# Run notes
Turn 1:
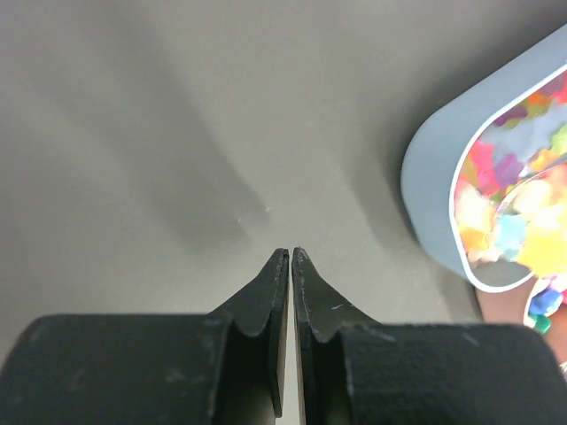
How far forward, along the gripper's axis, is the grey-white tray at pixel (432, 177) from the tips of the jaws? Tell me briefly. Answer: 3.4 cm from the fingertips.
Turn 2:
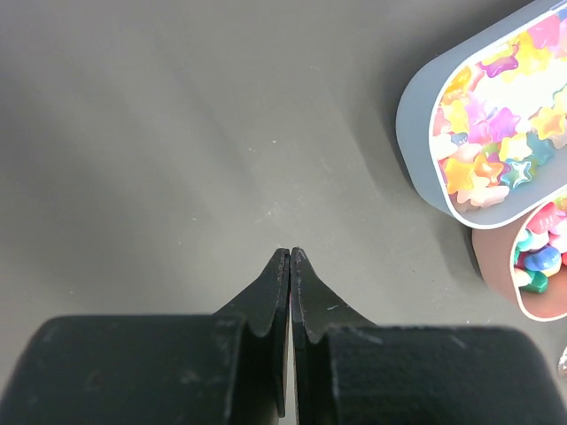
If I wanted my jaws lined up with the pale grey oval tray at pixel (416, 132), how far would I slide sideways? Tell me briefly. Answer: Approximately 6.7 cm to the right.
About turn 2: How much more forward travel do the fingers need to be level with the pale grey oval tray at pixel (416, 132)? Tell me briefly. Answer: Approx. 7.0 cm.
